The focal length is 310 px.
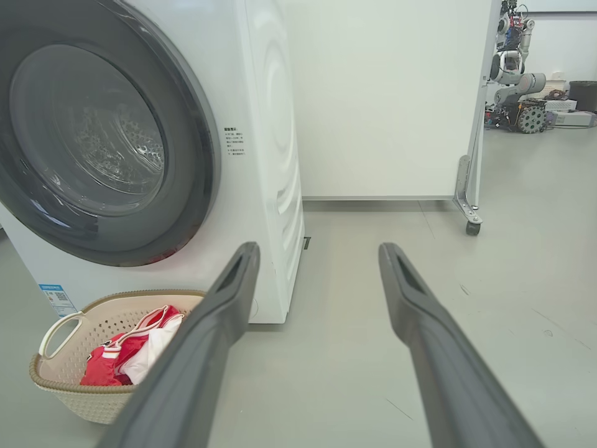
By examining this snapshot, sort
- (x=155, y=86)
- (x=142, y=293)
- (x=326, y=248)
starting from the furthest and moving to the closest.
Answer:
(x=326, y=248) > (x=142, y=293) > (x=155, y=86)

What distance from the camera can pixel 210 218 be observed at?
586mm

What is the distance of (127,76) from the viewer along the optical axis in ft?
1.502

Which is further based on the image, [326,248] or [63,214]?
[326,248]

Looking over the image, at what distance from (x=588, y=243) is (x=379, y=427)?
34.84 inches

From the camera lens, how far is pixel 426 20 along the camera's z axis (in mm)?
876

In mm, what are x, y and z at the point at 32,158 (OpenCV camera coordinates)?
(-464, -113, 539)

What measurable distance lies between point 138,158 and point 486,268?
0.881 meters

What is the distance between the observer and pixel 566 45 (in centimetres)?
252.0

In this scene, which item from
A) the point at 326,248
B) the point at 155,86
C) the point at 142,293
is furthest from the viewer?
the point at 326,248

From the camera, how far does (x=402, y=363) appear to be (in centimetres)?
58.4

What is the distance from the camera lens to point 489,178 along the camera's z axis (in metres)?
1.433

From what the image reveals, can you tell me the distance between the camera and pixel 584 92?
8.207ft

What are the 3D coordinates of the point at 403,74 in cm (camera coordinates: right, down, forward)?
(32.1, -45.6, 96.0)

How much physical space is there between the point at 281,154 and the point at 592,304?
31.48 inches

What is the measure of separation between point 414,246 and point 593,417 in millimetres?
594

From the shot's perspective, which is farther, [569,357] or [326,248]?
[326,248]

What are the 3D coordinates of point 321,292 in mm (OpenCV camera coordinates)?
(62, 186, 821)

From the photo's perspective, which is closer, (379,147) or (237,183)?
(237,183)

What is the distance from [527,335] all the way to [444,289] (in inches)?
8.14

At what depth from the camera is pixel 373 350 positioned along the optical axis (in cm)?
62.5

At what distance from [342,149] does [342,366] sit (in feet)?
2.487

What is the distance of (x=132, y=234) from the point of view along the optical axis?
0.558 m
